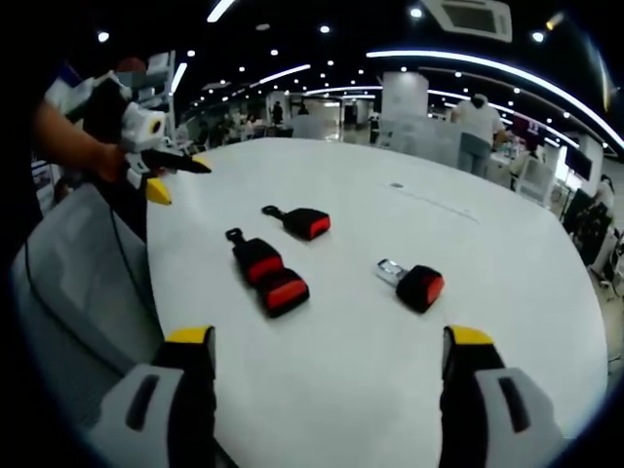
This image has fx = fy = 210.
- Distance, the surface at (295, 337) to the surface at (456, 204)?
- My estimate is 51.6 centimetres.
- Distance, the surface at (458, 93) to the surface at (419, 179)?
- My estimate is 617.2 centimetres.
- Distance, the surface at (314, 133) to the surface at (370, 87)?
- My estimate is 468.6 centimetres.
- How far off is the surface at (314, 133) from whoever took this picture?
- Estimated at 173.2 centimetres.
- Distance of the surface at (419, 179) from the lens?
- About 61.5 centimetres from the camera.
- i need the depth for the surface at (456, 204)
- Close to 46.0 centimetres.
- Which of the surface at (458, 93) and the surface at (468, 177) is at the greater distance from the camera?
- The surface at (458, 93) is farther.
